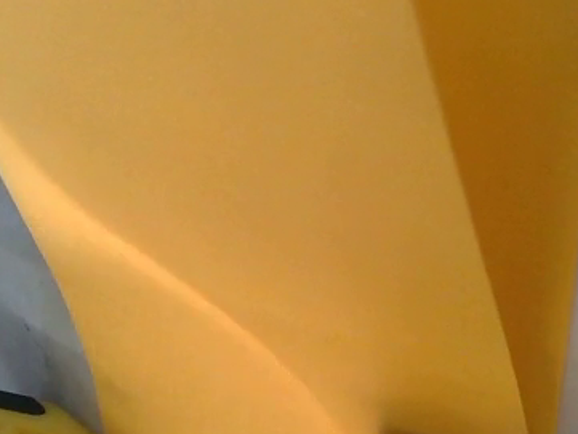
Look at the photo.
> Checking: how far is the paper at pixel 268,132 from my camera right now in m? Answer in a sentence.
The camera is separated from the paper at pixel 268,132 by 0.088 m.
> I wonder if the spot at pixel 559,5 is further away from the camera than the spot at pixel 56,69.
no
> distance from camera to the spot at pixel 239,237 in m? Answer in a sentence.
From the lens, the spot at pixel 239,237 is about 0.098 m away.
> Compute the depth of the spot at pixel 175,433 in camera coordinates. (Unit: m) Answer in a sentence.
The spot at pixel 175,433 sits 0.127 m from the camera.
> camera to the spot at pixel 505,173 distance pls
(Unit: m) Answer in a sentence.
Looking through the camera, the spot at pixel 505,173 is about 0.067 m away.
> The spot at pixel 428,77 is how far from the camera in m? Answer in a sentence.
Seen from the camera, the spot at pixel 428,77 lies at a depth of 0.070 m.
> How far are the spot at pixel 56,69 and the paper at pixel 268,132 from each other in m? Answer in a sentence.
As the crow flies, the spot at pixel 56,69 to the paper at pixel 268,132 is 0.050 m.
